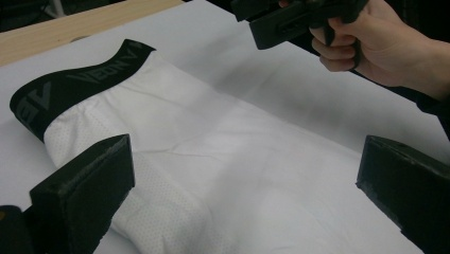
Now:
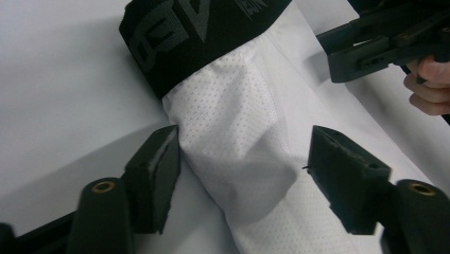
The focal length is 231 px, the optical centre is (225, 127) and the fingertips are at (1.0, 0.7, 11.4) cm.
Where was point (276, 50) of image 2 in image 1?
[130, 91]
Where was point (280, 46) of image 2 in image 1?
[140, 85]
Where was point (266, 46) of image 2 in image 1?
[119, 91]
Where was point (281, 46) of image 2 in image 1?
[142, 85]
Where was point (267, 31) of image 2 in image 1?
[122, 83]
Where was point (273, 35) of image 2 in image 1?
[132, 81]
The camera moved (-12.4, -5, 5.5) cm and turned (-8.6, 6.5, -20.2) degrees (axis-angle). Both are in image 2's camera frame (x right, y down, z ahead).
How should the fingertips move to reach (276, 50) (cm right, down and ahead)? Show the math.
Same point in image 1: (130, 91)
Lens distortion: small
With the camera's turn undone = (130, 91) rotated by (8.6, -6.5, 20.2) degrees = (120, 13)
Parallax in x = 120 − 276 = -156 px
Pixels from centre = 120 − 225 = -105 px
Depth = (focal length × move right − pixels from centre × move ahead) / parallax = (231 × (-12.4) − (-105) × 5.5) / (-156) = (-2864.4 − (-577.5)) / (-156) = -2286.9 / (-156) = 14.7 cm
Right of the camera = (x − centre x) × depth / focal length = (276 − 225) × 14.7 / 231 = 3.2 cm
Down from the camera = (y − centre y) × depth / focal length = (50 − 127) × 14.7 / 231 = -4.9 cm
Offset = (right, down, depth) − fingertips = (3.2, -4.9, 14.7) − (1.0, 0.7, 11.4) = (2.2, -5.6, 3.3) cm
Would closing now pinch that exact spot? no
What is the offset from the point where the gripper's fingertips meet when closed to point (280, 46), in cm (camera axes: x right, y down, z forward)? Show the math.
Same point in image 1: (140, 85)
Lens distortion: small
With the camera's turn undone = (140, 85) rotated by (8.6, -6.5, 20.2) degrees = (133, 11)
Parallax in x = 133 − 280 = -147 px
Pixels from centre = 133 − 225 = -92 px
Depth = (focal length × move right − pixels from centre × move ahead) / parallax = (231 × (-12.4) − (-92) × 5.5) / (-147) = (-2864.4 − (-506)) / (-147) = -2358.4 / (-147) = 16.0 cm
Right of the camera = (x − centre x) × depth / focal length = (280 − 225) × 16.0 / 231 = 3.8 cm
Down from the camera = (y − centre y) × depth / focal length = (46 − 127) × 16.0 / 231 = -5.6 cm
Offset = (right, down, depth) − fingertips = (3.8, -5.6, 16.0) − (1.0, 0.7, 11.4) = (2.8, -6.3, 4.6) cm
Would closing now pinch that exact spot? no
